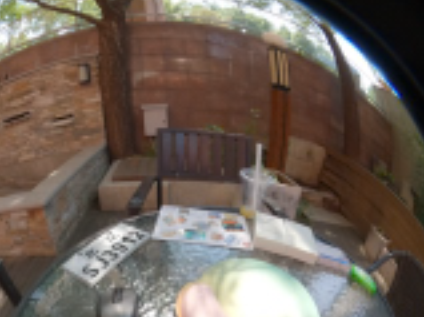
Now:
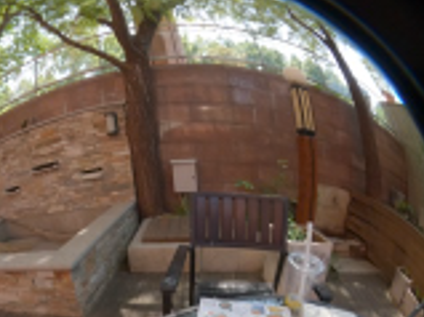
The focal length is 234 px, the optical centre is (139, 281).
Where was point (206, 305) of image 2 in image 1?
[167, 209]
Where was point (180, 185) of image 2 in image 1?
[150, 128]
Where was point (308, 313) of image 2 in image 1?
[260, 218]
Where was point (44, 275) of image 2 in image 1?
[17, 216]
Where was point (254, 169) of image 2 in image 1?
[227, 116]
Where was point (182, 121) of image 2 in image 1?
[156, 71]
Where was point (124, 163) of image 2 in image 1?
[94, 109]
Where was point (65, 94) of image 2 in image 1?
[38, 50]
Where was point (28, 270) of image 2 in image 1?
[2, 212]
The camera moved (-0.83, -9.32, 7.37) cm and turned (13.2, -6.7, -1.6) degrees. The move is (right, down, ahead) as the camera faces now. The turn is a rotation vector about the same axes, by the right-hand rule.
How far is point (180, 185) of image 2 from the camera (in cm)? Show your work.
In image 1: (150, 128)
Lens distortion: too large to triangulate
Depth ≈ 287.5 cm
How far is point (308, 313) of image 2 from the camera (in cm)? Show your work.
In image 1: (260, 218)
Lens distortion: too large to triangulate
Depth ≈ 38.1 cm
